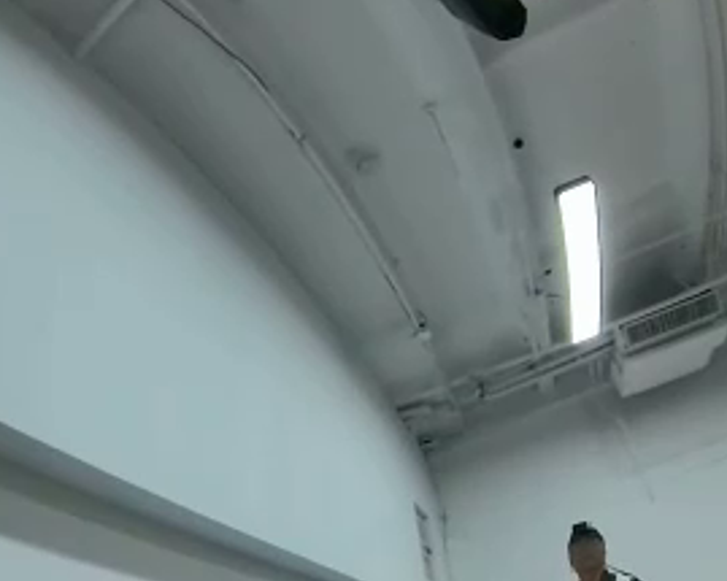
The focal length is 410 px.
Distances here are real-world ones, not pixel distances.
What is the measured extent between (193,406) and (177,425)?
10.6 centimetres

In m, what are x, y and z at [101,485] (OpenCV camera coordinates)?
(-0.547, 0.405, 0.681)

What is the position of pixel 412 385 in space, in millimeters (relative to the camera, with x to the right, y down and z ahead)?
(428, 769, 3563)

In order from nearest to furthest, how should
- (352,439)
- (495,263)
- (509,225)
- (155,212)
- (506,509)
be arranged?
1. (155,212)
2. (352,439)
3. (509,225)
4. (495,263)
5. (506,509)

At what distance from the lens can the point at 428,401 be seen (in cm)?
366.7

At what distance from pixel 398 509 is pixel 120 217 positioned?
238.5 centimetres

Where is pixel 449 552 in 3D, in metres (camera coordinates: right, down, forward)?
(0.950, 2.245, 3.393)

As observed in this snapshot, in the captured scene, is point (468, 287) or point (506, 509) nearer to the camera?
point (468, 287)

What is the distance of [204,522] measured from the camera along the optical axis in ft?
2.930

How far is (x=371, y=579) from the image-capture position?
1.669 metres

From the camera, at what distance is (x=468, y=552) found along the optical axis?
3360 millimetres

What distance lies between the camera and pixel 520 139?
272.4 cm

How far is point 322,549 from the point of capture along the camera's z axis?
1353 mm

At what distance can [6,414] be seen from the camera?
501 millimetres

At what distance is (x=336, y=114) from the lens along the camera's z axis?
2.291 meters

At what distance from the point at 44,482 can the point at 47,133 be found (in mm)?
1067

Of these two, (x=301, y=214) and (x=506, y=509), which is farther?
(x=506, y=509)

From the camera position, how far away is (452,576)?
322.5 centimetres

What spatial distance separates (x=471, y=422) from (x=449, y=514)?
3.180 ft

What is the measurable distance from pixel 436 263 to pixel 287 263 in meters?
1.075

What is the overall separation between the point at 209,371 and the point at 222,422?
175mm

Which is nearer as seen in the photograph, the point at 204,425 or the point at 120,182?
the point at 204,425

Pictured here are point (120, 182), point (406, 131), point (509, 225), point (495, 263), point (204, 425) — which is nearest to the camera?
point (204, 425)
